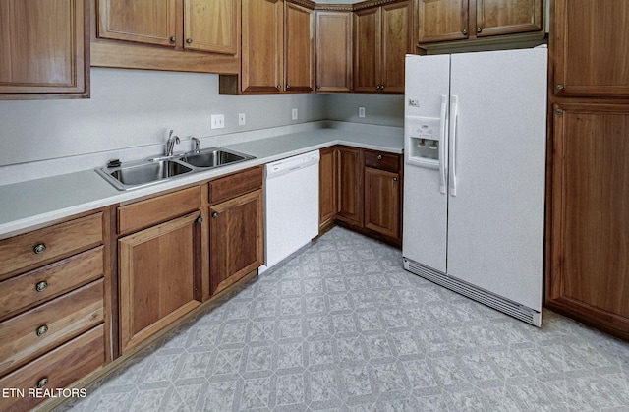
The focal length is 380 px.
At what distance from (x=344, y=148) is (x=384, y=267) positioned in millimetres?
1182

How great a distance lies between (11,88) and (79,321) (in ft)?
3.31

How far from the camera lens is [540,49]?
206 cm

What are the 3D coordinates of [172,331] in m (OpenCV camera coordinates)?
(-0.85, 0.75, 2.24)

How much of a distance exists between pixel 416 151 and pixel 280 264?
55.5 inches

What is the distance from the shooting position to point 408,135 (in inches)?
109

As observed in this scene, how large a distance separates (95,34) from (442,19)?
244 cm

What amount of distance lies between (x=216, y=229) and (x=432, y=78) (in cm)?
175

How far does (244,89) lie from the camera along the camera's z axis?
2820 millimetres

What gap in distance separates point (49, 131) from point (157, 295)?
3.51 ft

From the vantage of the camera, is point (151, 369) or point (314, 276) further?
point (314, 276)

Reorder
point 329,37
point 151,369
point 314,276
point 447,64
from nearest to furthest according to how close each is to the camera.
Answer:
1. point 151,369
2. point 447,64
3. point 314,276
4. point 329,37

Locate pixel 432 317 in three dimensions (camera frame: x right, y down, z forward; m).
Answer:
(0.76, 0.71, 2.42)

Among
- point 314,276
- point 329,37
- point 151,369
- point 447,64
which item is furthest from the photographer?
point 329,37

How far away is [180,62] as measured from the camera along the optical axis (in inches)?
89.7

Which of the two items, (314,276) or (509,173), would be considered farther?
(314,276)

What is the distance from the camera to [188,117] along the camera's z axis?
2777 mm

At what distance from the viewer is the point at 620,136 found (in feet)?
6.52

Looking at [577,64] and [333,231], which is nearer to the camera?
[577,64]

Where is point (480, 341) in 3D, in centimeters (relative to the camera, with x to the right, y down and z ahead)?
(96, 78, 217)

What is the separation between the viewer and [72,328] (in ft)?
5.45

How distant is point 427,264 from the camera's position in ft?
9.33

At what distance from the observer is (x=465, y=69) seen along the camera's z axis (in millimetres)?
2359
